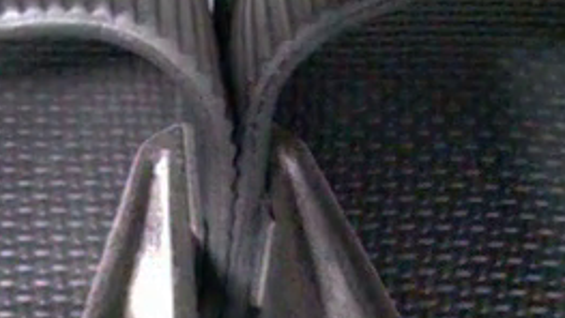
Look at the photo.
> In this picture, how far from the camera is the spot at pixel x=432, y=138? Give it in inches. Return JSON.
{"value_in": 6.9}
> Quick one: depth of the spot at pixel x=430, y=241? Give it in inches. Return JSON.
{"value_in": 6.3}
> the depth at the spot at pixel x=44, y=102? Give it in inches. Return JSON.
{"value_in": 6.3}
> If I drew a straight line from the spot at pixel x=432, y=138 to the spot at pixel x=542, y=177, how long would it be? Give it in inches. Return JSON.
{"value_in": 1.0}
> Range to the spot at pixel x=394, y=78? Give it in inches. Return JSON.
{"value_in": 7.1}
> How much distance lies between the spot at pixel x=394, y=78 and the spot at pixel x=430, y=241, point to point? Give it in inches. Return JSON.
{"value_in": 1.7}
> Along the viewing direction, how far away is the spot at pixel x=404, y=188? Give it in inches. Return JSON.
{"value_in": 6.6}
